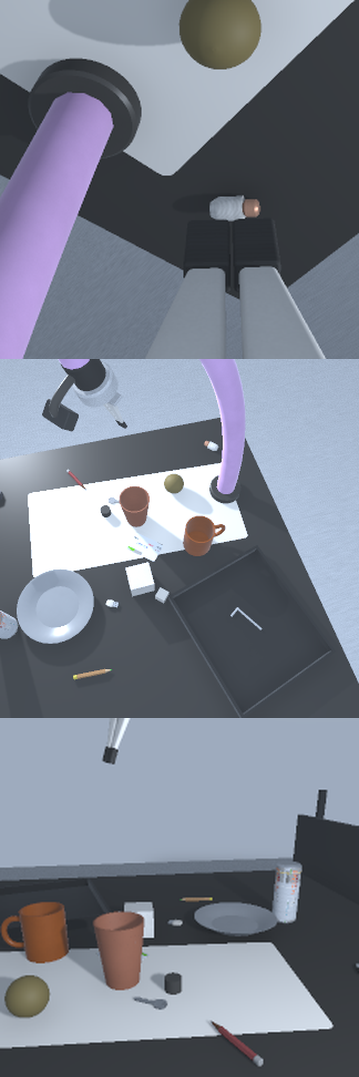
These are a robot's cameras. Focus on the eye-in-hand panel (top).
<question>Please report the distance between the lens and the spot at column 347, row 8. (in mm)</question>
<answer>Estimated at 452 mm.</answer>
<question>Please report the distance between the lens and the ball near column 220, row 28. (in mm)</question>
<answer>Estimated at 422 mm.</answer>
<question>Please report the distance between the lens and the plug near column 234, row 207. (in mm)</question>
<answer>Estimated at 581 mm.</answer>
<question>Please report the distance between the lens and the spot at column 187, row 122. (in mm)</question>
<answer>Estimated at 548 mm.</answer>
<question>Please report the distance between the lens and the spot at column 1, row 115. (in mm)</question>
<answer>Estimated at 582 mm.</answer>
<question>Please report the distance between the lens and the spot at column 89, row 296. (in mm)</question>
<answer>Estimated at 2230 mm.</answer>
